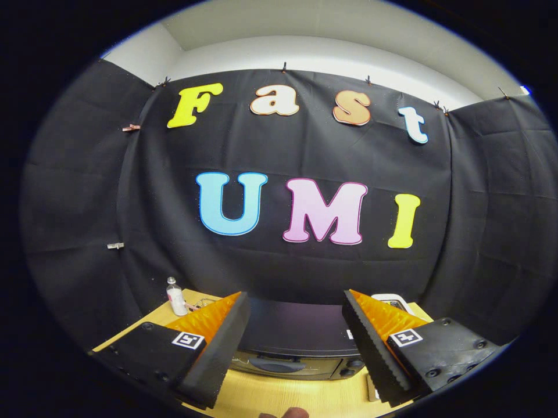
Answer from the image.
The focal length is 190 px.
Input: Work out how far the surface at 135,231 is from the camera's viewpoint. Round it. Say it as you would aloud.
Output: eighty-one centimetres
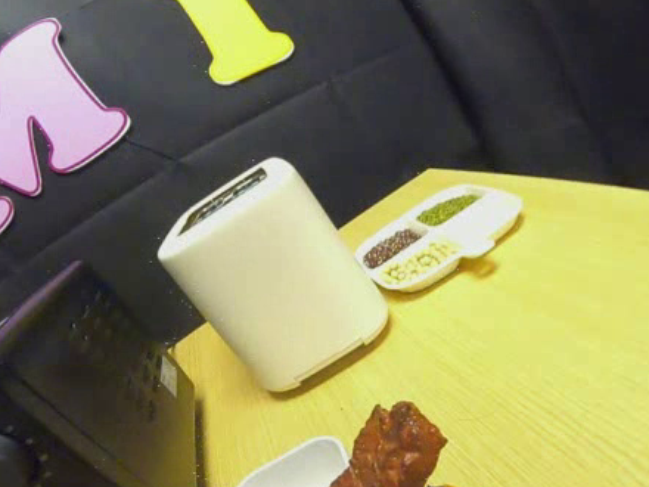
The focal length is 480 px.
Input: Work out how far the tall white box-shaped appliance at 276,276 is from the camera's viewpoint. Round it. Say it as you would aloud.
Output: thirty-three centimetres
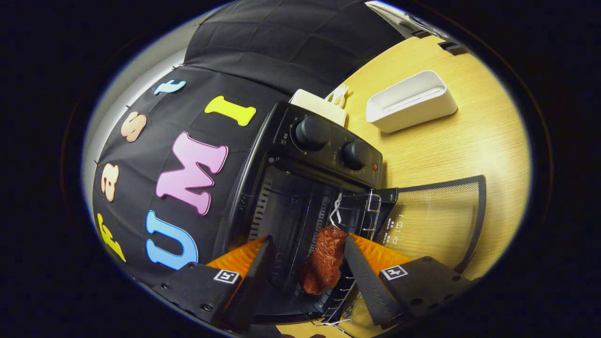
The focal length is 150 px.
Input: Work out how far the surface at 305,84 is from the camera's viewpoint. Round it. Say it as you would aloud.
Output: eighty-six centimetres
